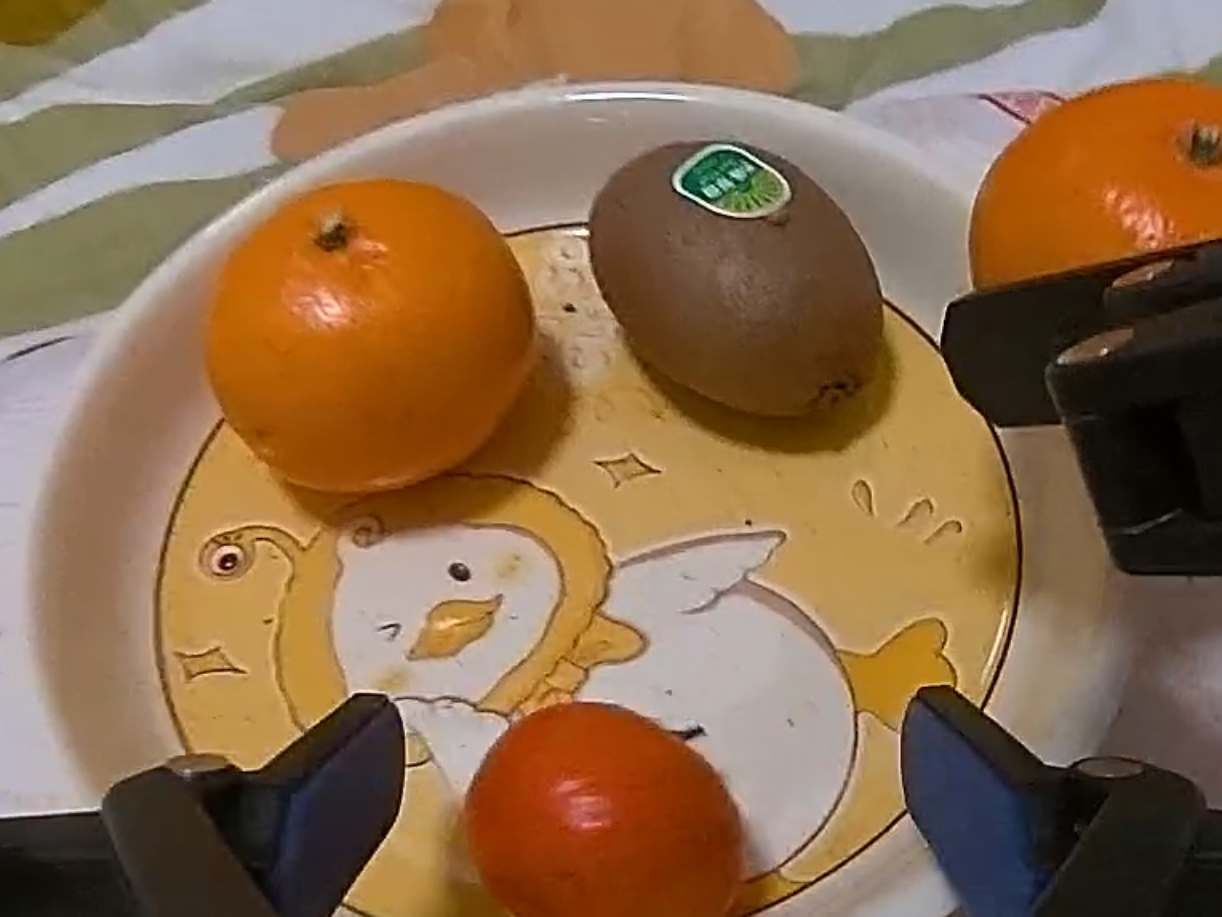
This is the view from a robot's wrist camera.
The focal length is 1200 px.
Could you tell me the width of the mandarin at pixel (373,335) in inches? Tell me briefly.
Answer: Best guess: 2.3 inches.
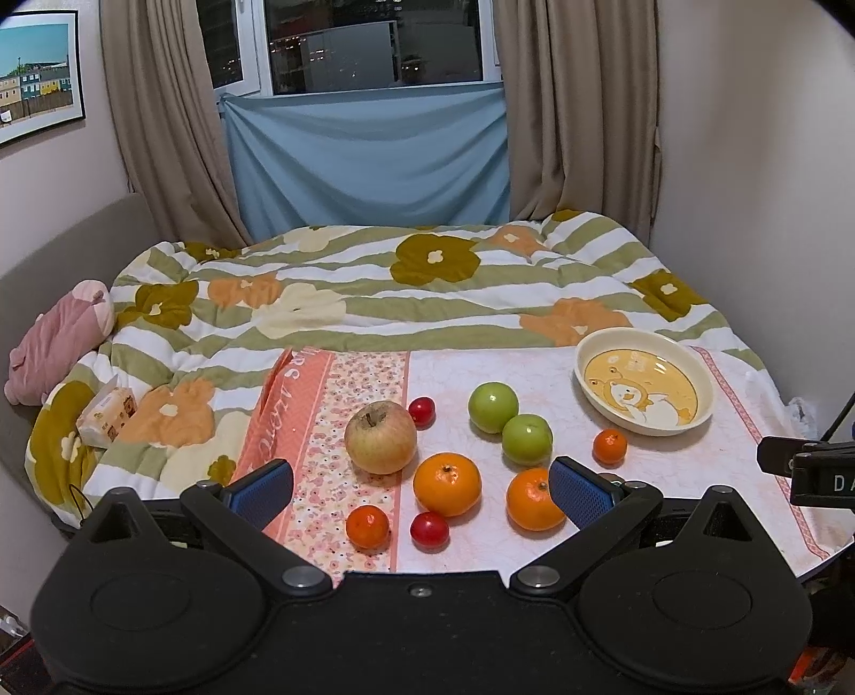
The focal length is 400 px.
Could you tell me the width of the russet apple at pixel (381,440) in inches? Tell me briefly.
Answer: Best guess: 2.7 inches.
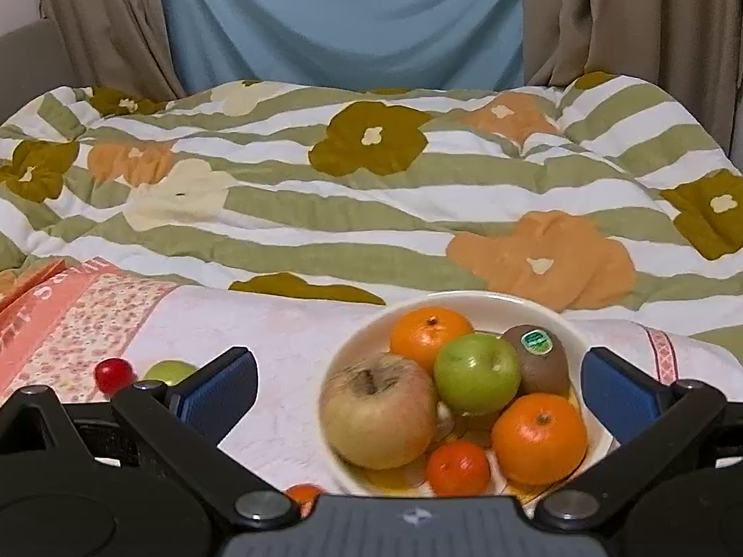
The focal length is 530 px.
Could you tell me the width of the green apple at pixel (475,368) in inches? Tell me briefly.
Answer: Best guess: 2.0 inches.
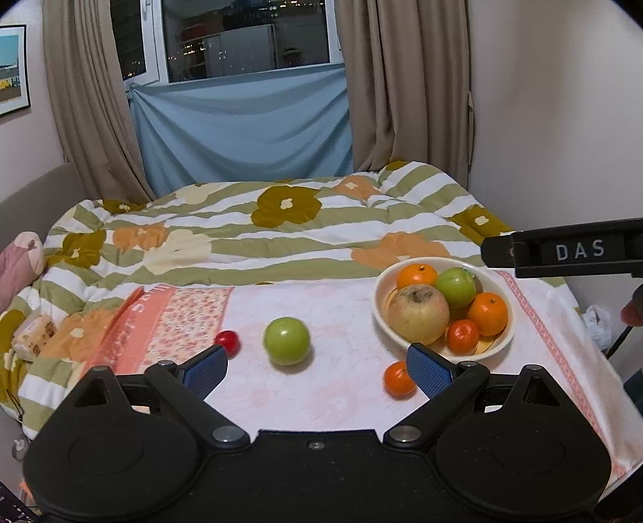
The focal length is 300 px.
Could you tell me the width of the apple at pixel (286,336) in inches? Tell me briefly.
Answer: Best guess: 2.1 inches.
